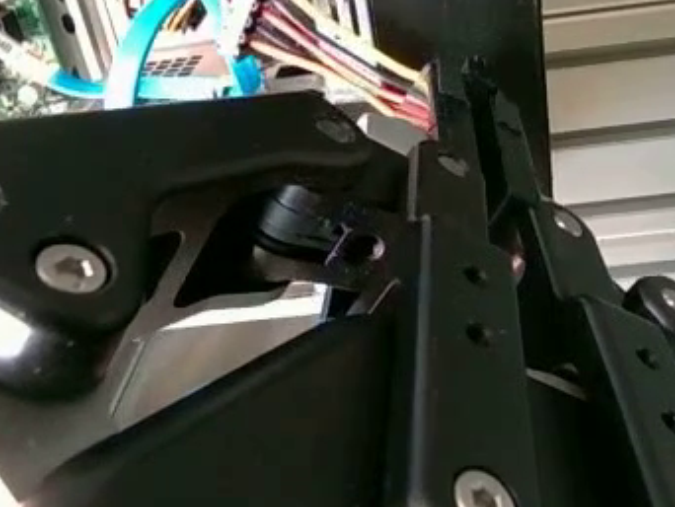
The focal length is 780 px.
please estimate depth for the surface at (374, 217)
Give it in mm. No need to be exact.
I'd say 112 mm.
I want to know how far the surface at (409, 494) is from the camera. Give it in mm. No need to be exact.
Roughly 65 mm from the viewpoint.
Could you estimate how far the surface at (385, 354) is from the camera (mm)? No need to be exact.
Approximately 87 mm.
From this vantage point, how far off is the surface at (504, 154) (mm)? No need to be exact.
The depth is 139 mm.
